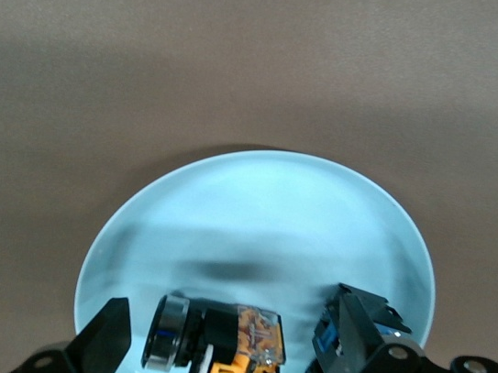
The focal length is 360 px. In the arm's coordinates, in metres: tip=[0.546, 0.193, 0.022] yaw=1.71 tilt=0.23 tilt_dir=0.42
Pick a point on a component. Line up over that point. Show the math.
Component: at (231, 343)
Going straight down, the gripper lands at: (236, 267)
Gap right in the picture ≈ -0.004 m
Gap up in the picture ≈ -0.020 m
Picture right, in the arm's axes = (cos(yaw), sin(yaw)) = (cos(1.71), sin(1.71)) = (-0.139, 0.990)
Picture up, in the arm's axes = (-sin(yaw), cos(yaw)) = (-0.990, -0.139)
Move = gap right × picture right + gap up × picture up = -0.004 × (-0.139, 0.990) + (-0.020) × (-0.990, -0.139) = (0.020, -0.001) m
Target = tip + move = (0.546, 0.193) + (0.020, -0.001) = (0.566, 0.192) m
Length of the move = √(0.020² + (-0.001)²) = 0.02002 m
Lined up already (within 0.02 m)? 0.02002 ≥ 0.02, so no
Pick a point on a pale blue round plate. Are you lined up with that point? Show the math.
Pale blue round plate: at (263, 229)
Going straight down, the gripper lands at: (236, 267)
Gap right in the picture ≈ 0.015 m
Gap up in the picture ≈ 0.022 m
Picture right, in the arm's axes = (cos(yaw), sin(yaw)) = (cos(1.71), sin(1.71)) = (-0.139, 0.990)
Picture up, in the arm's axes = (-sin(yaw), cos(yaw)) = (-0.990, -0.139)
Move = gap right × picture right + gap up × picture up = 0.015 × (-0.139, 0.990) + 0.022 × (-0.990, -0.139) = (-0.024, 0.012) m
Target = tip + move = (0.546, 0.193) + (-0.024, 0.012) = (0.522, 0.205) m
Length of the move = √((-0.024)² + 0.012²) = 0.027 m
Lined up (within 0.02 m)? 0.027 ≥ 0.02, so no
